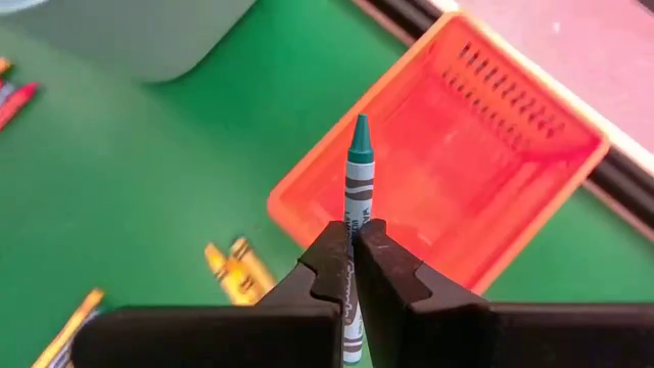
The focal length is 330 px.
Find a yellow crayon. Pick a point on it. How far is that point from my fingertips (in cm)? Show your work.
Where the fingertips would meet: at (355, 238), depth ~ 10.9 cm
Yellow crayon: at (241, 287), depth ~ 22.1 cm
Ahead = object depth - fingertip depth = 22.1 - 10.9 = 11.2 cm
Right of the fingertips ~ -6.5 cm
Down from the fingertips ~ 5.2 cm
Total distance = sqrt(ahead**2 + right**2 + down**2) = sqrt(11.2**2 + (-6.5)**2 + 5.2**2) = 14.0 cm
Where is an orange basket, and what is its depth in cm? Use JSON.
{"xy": [488, 147], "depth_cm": 22.6}
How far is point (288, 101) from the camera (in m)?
0.239
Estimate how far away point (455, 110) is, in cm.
22.9
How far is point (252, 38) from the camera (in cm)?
24.4
